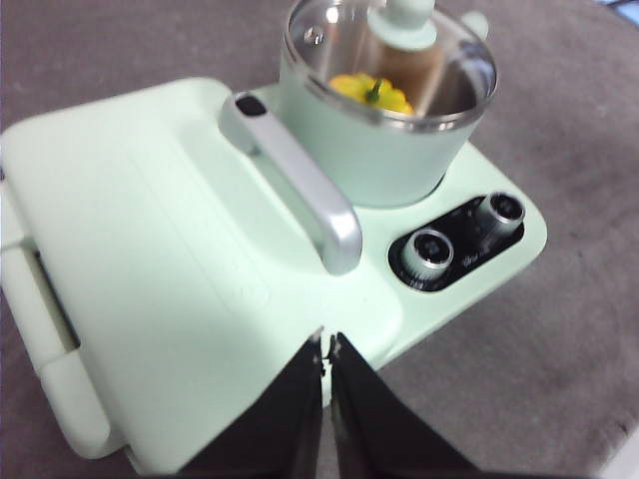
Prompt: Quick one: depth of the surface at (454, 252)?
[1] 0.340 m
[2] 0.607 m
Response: 1

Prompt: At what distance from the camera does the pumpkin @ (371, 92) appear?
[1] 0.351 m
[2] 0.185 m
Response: 1

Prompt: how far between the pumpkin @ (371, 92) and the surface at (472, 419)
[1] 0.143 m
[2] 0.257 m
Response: 2

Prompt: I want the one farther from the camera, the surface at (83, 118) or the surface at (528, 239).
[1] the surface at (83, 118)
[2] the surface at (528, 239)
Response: 2

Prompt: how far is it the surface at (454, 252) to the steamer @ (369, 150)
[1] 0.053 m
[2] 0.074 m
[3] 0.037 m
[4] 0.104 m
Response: 4

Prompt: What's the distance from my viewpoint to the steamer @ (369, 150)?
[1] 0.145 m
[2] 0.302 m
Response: 2

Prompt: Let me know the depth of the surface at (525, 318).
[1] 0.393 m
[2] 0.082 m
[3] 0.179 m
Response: 1

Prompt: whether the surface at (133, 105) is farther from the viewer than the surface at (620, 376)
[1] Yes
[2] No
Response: 2

